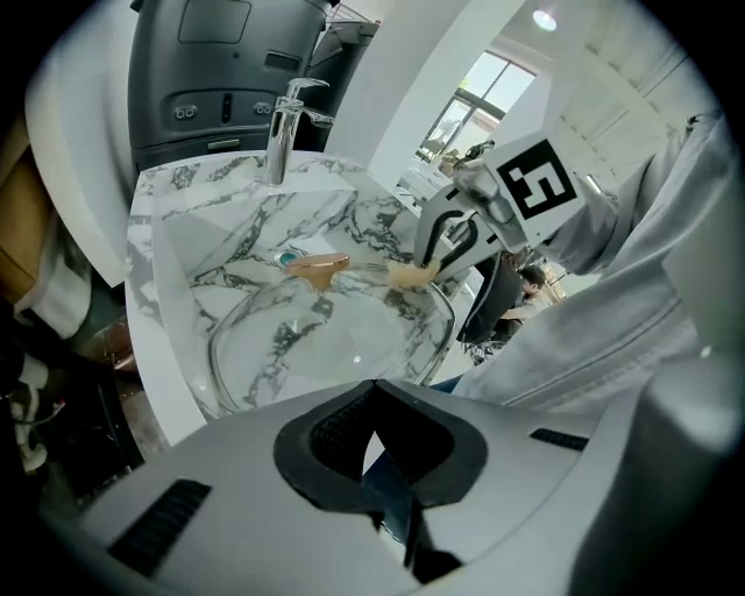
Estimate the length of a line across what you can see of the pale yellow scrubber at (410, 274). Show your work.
True span ≈ 5.8 cm
Opposite edges: (387, 275), (436, 274)
Span in pixels = √((436 - 387)² + (275 - 274)²) = 49 px
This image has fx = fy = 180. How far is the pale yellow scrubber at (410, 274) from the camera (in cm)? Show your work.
Depth = focal length · true span / span in pixels = 180 · 5.8 / 49 = 21.3 cm
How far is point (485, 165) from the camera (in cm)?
11.4
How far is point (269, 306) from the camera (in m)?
0.283
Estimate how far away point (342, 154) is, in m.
0.508
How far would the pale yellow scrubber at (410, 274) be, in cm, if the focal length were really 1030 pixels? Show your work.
Depth = focal length · true span / span in pixels = 1030 · 5.8 / 49 = 121.9 cm
